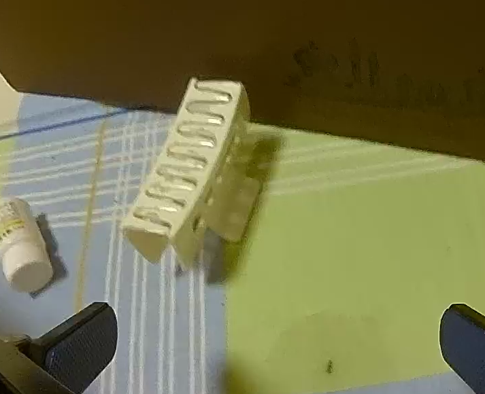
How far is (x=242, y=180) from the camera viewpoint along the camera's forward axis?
24.7 centimetres

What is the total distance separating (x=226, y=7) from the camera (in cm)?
19.4

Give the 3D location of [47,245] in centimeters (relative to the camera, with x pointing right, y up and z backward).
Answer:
(-10.5, -2.7, -26.0)

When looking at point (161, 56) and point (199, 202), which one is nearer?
point (199, 202)

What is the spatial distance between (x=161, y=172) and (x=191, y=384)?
9.1cm

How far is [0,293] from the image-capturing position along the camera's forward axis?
25.1 cm

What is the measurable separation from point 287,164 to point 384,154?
0.158 ft

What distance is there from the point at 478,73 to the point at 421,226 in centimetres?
7.5

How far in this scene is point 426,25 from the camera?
0.167 meters

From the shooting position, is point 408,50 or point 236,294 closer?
point 408,50

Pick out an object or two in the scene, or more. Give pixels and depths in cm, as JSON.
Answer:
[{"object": "brown box", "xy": [254, 37], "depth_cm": 20.6}]

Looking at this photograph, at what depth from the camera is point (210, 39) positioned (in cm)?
21.5

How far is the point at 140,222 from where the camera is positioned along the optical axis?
0.647 ft

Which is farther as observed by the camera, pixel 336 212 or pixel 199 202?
pixel 336 212

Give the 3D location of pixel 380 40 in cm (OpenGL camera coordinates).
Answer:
(5.2, 6.0, -18.2)

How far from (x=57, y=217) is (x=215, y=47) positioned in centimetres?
12.9

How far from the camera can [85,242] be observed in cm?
25.6

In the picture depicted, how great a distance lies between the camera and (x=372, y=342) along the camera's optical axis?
19.8cm
